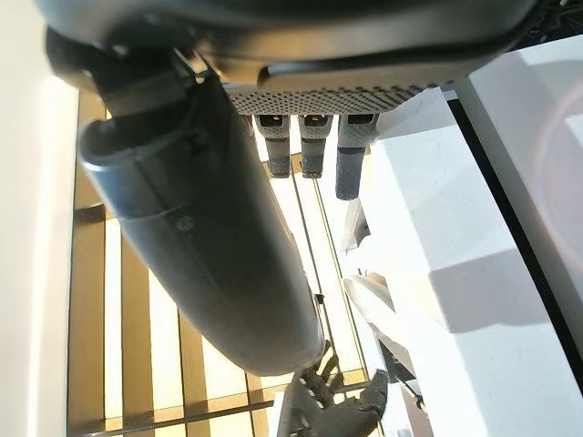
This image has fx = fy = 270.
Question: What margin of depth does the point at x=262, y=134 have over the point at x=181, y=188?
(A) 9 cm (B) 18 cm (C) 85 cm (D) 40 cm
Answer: (A) 9 cm

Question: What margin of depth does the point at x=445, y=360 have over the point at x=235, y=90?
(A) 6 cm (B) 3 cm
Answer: (A) 6 cm

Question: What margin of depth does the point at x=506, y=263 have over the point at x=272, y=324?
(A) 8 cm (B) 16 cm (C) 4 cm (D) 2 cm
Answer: (C) 4 cm

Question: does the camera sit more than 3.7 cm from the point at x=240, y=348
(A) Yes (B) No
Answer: (A) Yes

